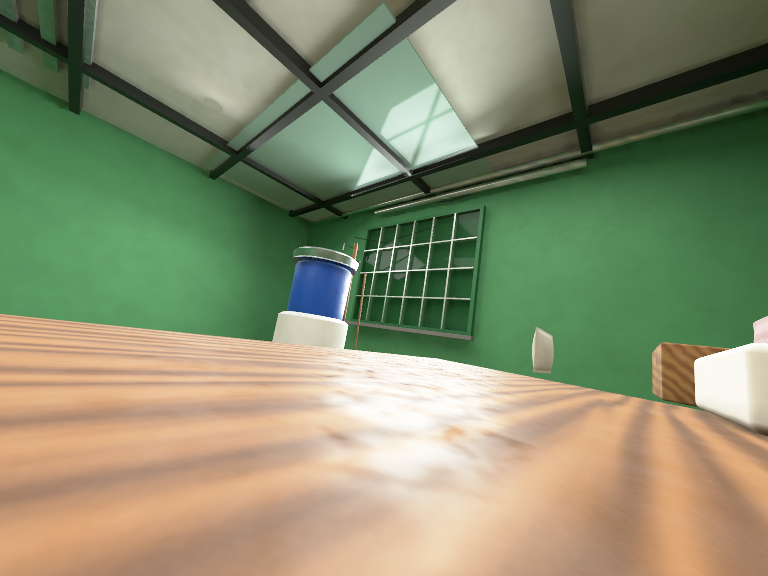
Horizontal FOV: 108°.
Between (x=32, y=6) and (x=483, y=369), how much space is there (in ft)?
15.809

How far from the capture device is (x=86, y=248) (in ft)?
12.828

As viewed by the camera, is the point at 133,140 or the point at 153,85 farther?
the point at 133,140

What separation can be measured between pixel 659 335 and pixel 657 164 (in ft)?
5.424

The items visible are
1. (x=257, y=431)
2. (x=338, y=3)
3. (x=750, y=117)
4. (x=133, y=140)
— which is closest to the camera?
(x=257, y=431)

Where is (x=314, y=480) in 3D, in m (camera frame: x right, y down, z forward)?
(-0.021, 0.057, 0.082)

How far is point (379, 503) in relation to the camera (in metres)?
0.076

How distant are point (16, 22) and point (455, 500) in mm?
5072

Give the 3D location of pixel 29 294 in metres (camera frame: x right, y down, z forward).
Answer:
(-4.533, 0.083, 3.539)

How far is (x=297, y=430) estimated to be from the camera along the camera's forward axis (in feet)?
0.390

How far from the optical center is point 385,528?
0.067m

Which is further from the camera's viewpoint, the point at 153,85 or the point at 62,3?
the point at 153,85

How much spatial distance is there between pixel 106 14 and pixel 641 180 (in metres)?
5.239

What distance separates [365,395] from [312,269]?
1.938 metres

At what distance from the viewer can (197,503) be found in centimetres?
6.5

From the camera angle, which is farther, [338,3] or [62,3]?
[62,3]

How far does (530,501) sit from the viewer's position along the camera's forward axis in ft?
0.298

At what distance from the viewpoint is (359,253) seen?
5248 millimetres

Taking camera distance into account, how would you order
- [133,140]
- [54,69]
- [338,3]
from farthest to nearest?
[133,140] → [54,69] → [338,3]

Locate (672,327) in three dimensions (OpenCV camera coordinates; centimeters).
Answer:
(245.2, 33.6, 235.2)

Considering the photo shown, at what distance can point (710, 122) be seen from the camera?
2.424 m

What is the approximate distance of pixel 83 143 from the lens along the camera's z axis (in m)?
3.885

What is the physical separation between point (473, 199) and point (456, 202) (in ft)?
0.860
